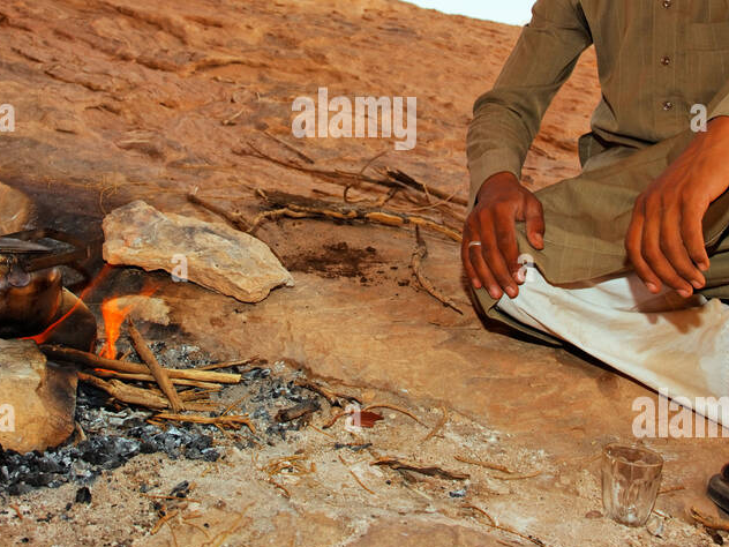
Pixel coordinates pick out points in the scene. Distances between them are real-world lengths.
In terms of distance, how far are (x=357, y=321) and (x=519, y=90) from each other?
3.02 feet

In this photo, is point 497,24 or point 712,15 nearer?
point 712,15

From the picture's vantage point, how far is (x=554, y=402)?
9.12ft

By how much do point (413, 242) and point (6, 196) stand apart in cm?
163

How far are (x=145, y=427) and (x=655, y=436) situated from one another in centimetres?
139

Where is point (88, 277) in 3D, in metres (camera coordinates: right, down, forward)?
(-0.95, 0.01, 3.23)

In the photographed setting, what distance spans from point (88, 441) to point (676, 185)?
1.55 m

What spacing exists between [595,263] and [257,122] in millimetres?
3279

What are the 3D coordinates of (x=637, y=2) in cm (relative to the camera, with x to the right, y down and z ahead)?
(81, -81, 274)

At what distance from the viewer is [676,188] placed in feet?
6.85

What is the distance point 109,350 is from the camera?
293cm

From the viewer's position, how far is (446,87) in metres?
7.12

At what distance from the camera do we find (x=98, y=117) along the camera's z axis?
495 centimetres

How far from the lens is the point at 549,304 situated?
2.86m

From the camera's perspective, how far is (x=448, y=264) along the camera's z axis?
12.0 ft

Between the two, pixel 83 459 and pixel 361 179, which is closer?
pixel 83 459

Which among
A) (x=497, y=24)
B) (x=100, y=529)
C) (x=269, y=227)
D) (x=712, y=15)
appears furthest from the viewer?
(x=497, y=24)

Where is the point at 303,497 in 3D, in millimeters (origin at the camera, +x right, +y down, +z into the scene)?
(-139, 508, 2212)

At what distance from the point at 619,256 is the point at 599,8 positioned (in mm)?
810

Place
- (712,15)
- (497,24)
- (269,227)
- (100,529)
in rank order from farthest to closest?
(497,24) → (269,227) → (712,15) → (100,529)

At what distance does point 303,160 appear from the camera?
491 cm

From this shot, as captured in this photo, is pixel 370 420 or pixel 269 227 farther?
pixel 269 227

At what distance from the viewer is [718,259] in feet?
8.83
